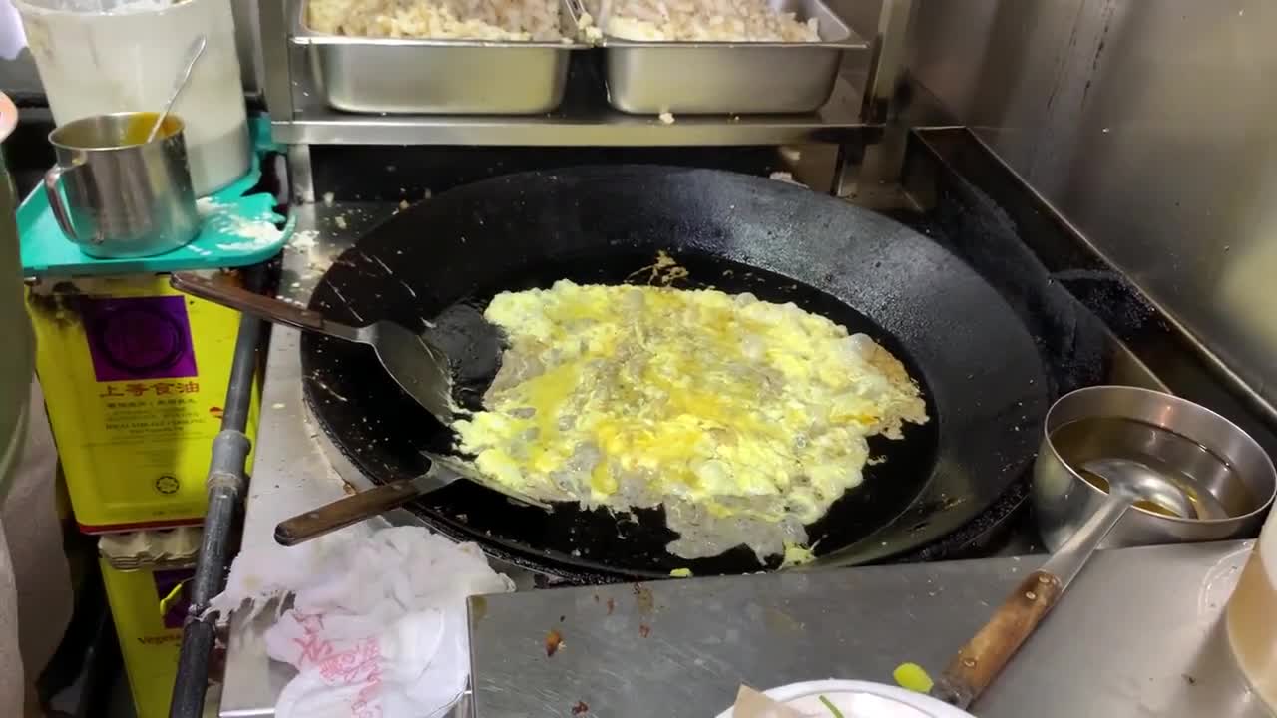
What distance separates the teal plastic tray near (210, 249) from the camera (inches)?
57.4 inches
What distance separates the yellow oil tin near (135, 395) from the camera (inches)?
61.8 inches
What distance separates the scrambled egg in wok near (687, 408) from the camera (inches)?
53.7 inches
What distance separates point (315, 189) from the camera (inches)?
63.3 inches
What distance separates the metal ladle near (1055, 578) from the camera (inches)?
38.5 inches
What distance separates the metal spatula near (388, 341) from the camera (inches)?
52.5 inches
